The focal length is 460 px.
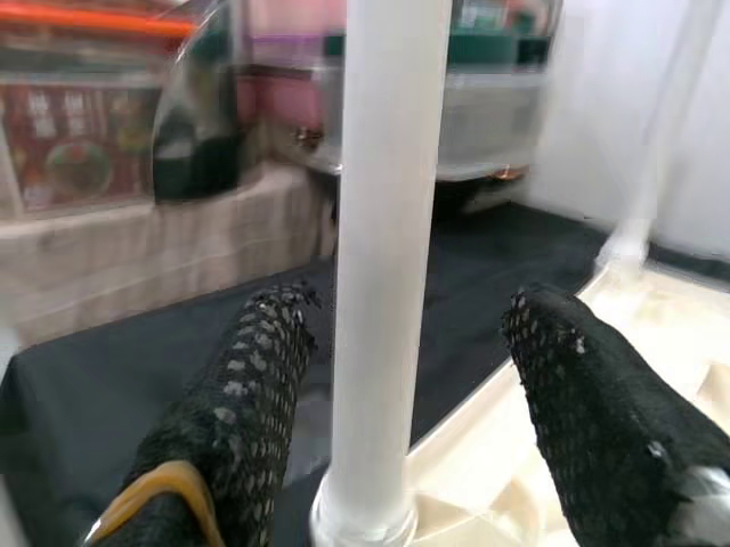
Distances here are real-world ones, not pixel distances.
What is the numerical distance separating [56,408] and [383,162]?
34.3cm

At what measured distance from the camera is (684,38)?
449mm

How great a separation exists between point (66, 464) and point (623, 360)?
363 mm

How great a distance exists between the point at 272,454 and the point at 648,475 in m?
0.050

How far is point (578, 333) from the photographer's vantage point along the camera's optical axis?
7.4 centimetres

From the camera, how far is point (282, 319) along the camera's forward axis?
0.084 meters

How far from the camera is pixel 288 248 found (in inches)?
34.43

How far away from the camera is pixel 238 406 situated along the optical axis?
6.3cm

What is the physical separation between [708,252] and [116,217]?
85.1 centimetres

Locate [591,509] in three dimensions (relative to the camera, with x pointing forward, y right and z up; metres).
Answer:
(0.065, 0.032, -0.035)

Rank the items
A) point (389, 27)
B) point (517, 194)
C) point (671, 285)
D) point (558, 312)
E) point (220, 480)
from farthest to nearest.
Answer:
point (517, 194), point (671, 285), point (389, 27), point (558, 312), point (220, 480)

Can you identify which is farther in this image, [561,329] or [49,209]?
[49,209]

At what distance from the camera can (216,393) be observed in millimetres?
64

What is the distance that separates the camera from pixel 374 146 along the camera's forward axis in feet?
0.514

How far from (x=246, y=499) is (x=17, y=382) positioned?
41.7 cm

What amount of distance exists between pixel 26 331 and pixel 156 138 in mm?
318

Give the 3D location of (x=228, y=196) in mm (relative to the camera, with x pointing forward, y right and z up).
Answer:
(764, -233, 118)

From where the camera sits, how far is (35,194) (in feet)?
1.985

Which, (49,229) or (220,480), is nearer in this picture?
(220,480)

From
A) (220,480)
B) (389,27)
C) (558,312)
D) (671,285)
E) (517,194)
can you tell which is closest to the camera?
(220,480)

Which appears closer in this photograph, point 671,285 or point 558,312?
point 558,312

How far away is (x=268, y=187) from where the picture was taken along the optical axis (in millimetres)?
825

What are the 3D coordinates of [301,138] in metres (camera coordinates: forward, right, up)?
(0.831, -0.121, 0.233)
